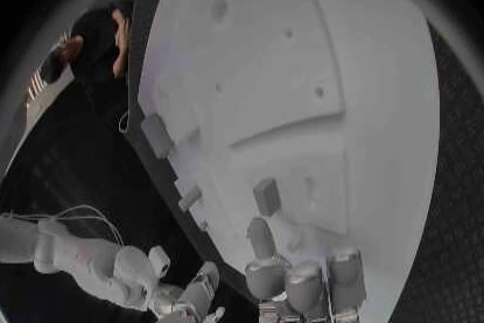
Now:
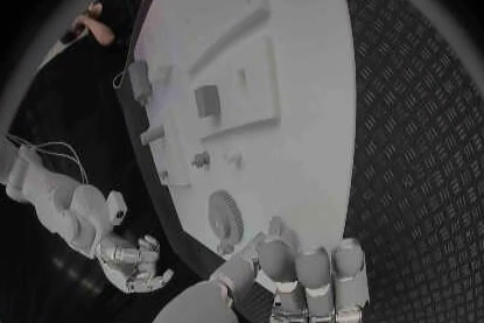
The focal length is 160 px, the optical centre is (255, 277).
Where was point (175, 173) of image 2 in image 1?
[218, 227]
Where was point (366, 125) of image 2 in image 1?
[424, 247]
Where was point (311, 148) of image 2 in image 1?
[375, 256]
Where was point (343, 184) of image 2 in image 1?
[398, 284]
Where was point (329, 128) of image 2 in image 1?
[393, 247]
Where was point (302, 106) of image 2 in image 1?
[372, 223]
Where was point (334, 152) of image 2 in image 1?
[394, 263]
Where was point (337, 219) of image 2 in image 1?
[390, 302]
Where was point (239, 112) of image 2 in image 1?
[305, 213]
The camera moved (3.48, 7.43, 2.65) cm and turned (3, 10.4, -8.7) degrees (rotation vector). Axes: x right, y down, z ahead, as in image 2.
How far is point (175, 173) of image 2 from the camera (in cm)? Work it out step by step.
In image 1: (218, 227)
Lens distortion: too large to triangulate
Depth ~ 23.0 cm
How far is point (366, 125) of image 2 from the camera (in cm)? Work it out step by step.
In image 1: (424, 247)
Lens distortion: too large to triangulate
Depth ~ 6.2 cm
